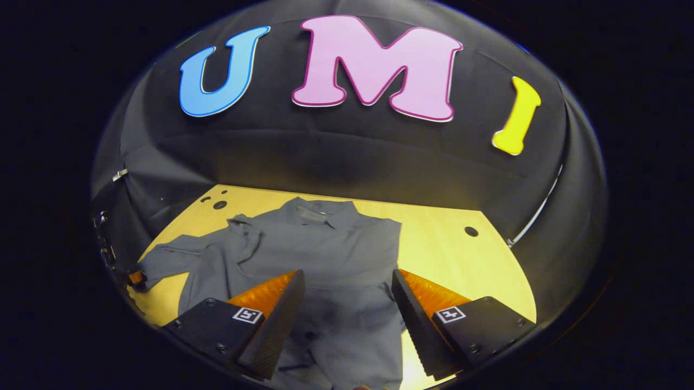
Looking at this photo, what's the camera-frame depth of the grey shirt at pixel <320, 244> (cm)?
39.0 centimeters
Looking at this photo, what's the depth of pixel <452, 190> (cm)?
50.3 centimeters
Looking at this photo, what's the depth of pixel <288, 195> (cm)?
56.5 centimeters
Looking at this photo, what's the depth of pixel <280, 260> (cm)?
32.8 centimeters
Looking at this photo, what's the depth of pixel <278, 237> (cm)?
39.1 centimeters
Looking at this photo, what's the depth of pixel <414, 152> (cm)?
40.5 centimeters
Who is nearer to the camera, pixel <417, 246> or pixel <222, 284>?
pixel <222, 284>
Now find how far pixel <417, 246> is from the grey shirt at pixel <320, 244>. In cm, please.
24.6 centimeters
